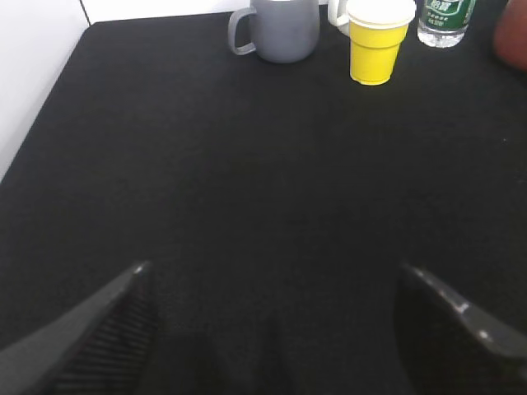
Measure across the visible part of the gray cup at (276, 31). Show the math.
Real span ≈ 11.3 cm
Opposite edges: (227, 31), (319, 31)
Span in pixels = 319 − 227 = 92 px
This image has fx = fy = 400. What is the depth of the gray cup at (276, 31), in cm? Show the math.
Distance = focal length × real span / span in pixels = 400 × 11.3 / 92 = 49.1 cm
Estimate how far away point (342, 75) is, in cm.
48.3
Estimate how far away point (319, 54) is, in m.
0.516
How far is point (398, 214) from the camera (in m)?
0.340
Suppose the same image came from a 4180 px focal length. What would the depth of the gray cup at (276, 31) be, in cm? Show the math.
Distance = focal length × real span / span in pixels = 4180 × 11.3 / 92 = 513.4 cm
